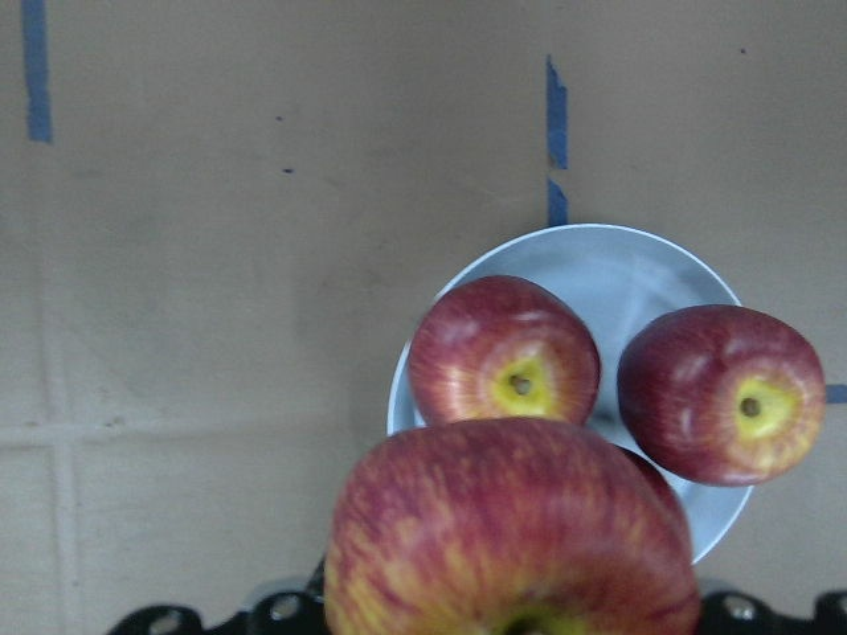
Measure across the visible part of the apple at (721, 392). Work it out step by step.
Actual span ≈ 7.3 cm
Endpoints: (721, 304), (721, 484)
Span in pixels = 484 − 304 = 180 px
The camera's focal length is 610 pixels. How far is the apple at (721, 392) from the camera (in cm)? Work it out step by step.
Distance from the camera = focal length × actual span / span in pixels = 610 × 7.3 / 180 = 24.7 cm
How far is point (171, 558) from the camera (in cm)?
29.2
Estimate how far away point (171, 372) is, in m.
0.285
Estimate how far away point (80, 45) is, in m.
0.270
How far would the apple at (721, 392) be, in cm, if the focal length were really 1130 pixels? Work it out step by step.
Distance from the camera = focal length × actual span / span in pixels = 1130 × 7.3 / 180 = 45.8 cm
